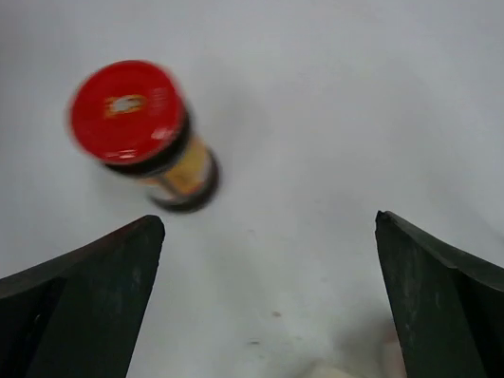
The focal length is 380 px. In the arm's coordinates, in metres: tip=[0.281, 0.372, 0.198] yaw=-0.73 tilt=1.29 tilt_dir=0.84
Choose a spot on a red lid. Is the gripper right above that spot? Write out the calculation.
Red lid: at (126, 113)
Going straight down, the gripper lands at: (279, 282)
Offset right in the image ≈ -0.080 m
Offset up in the image ≈ 0.072 m
Image right, in the arm's axes = (cos(yaw), sin(yaw)) = (cos(-0.73), sin(-0.73)) = (0.745, -0.667)
Image up, in the arm's axes = (-sin(yaw), cos(yaw)) = (0.667, 0.745)
Move = offset right × image right + offset up × image up = -0.080 × (0.745, -0.667) + 0.072 × (0.667, 0.745) = (-0.012, 0.107) m
Goal = tip + move = (0.281, 0.372) + (-0.012, 0.107) = (0.269, 0.479) m
Length of the move = √((-0.012)² + 0.107²) = 0.108 m
Lined up (within 0.02 m)? 0.108 ≥ 0.02, so no
